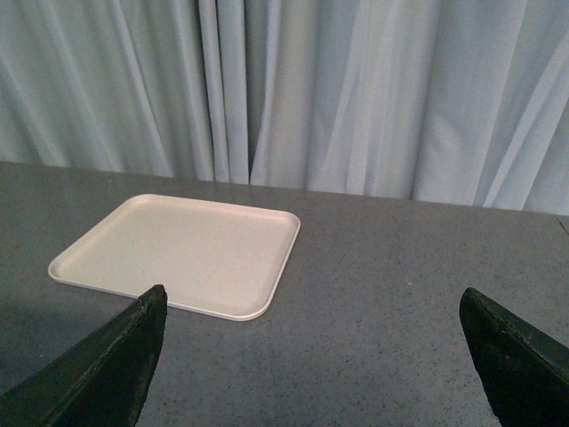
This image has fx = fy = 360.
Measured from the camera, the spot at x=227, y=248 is 51.5 cm away.
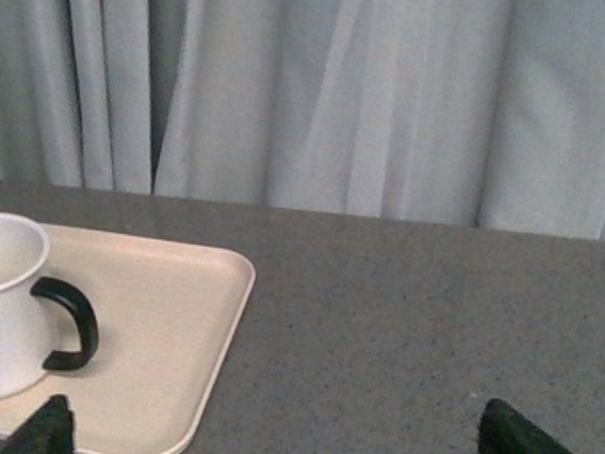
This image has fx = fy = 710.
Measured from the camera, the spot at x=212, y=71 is 60.5 cm away.
